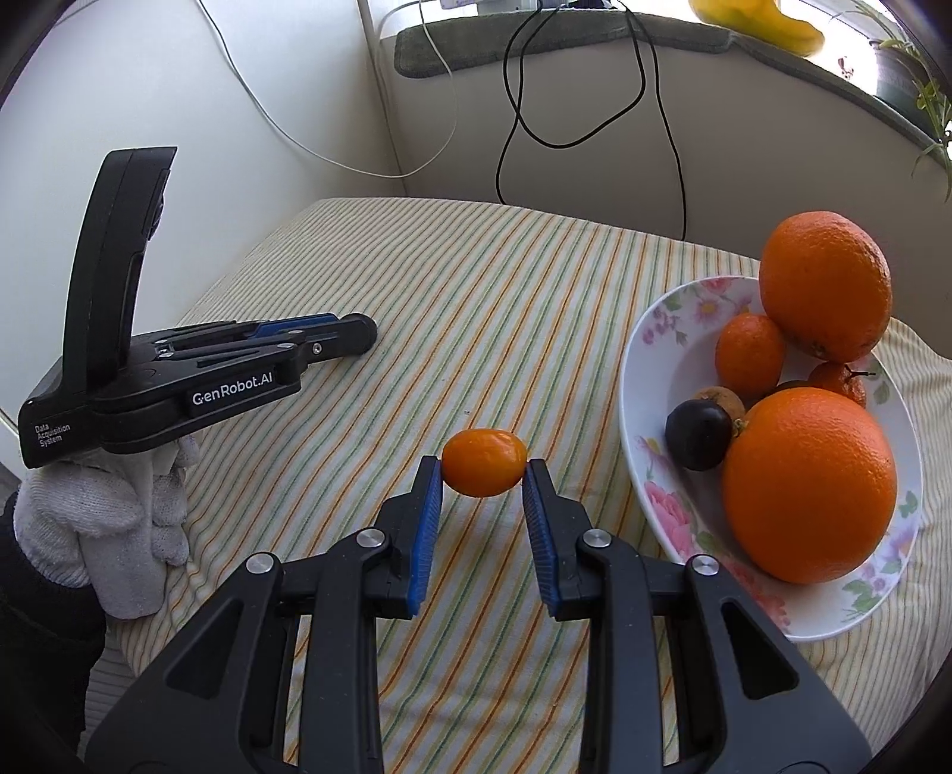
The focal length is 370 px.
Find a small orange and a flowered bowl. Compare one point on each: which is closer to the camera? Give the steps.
Small orange: at (484, 461), depth ≈ 11.1 cm
Flowered bowl: at (669, 353), depth ≈ 14.5 cm
Compare the depths: 11.1 < 14.5
Closer to the camera: small orange
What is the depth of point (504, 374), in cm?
17.9
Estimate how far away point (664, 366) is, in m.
0.142
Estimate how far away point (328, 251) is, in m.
0.288
